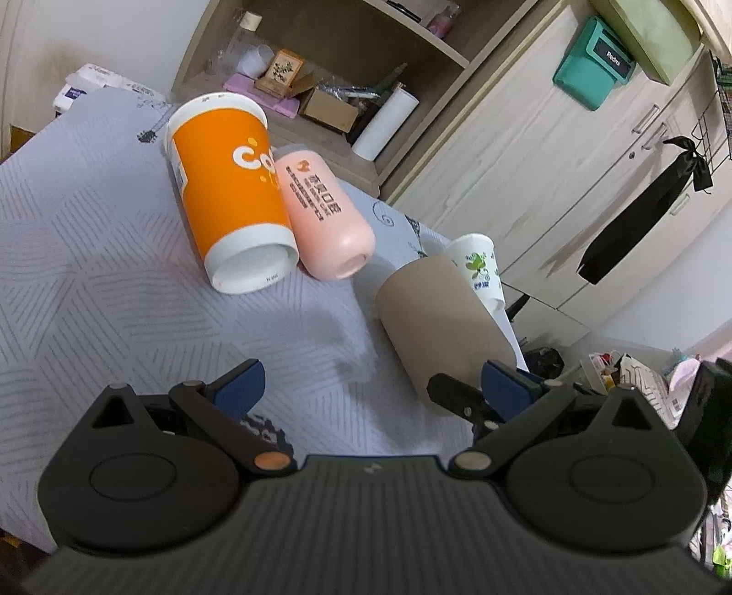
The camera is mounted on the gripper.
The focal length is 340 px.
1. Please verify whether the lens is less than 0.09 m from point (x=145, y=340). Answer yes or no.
no
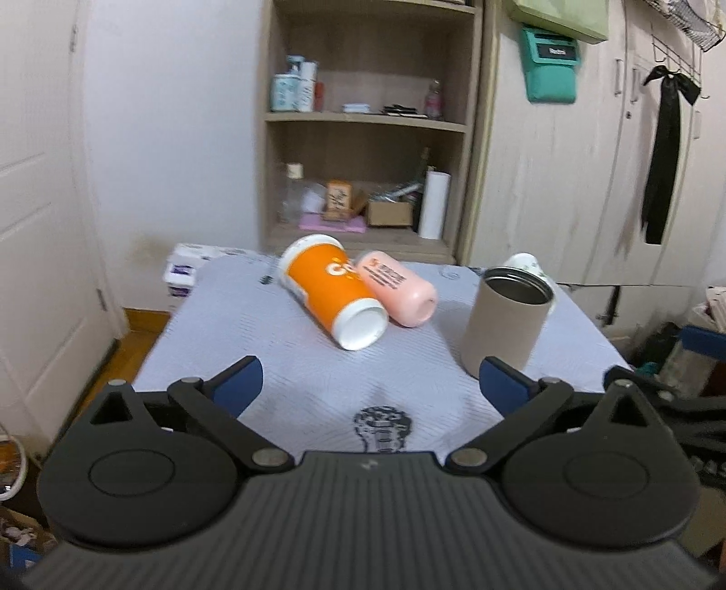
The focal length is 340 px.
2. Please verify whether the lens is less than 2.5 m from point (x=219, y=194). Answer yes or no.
yes
